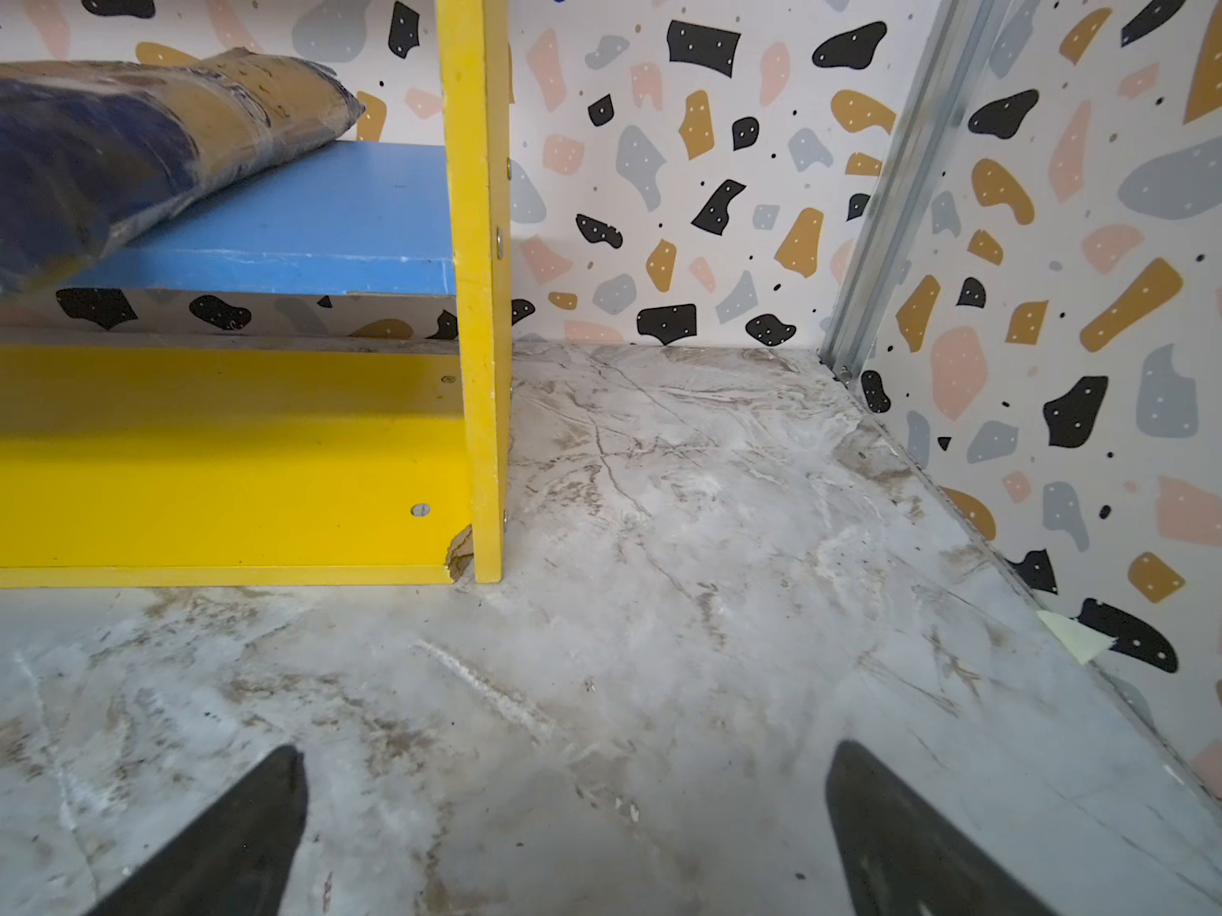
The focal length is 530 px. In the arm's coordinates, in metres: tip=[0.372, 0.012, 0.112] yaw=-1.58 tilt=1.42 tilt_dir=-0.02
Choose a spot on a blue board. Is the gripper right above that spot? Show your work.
Blue board: pixel (336, 224)
Where the gripper would land: below the picture
Offset right in the picture ≈ -0.082 m
Offset up in the picture ≈ 0.154 m
Picture right, in the arm's axes = (cos(yaw), sin(yaw)) = (cos(-1.58), sin(-1.58)) = (-0.009, -1.000)
Picture up, in the arm's axes = (-sin(yaw), cos(yaw)) = (1.000, -0.009)
Move = offset right * picture right + offset up * picture up = -0.082 * (-0.009, -1.000) + 0.154 * (1.000, -0.009) = (0.155, 0.081) m
Goal = tip + move = (0.372, 0.012) + (0.155, 0.081) = (0.527, 0.093) m
Length of the move = sqrt(0.155^2 + 0.081^2) = 0.175 m
Lined up (within 0.02 m)? 0.175 >= 0.02, so no
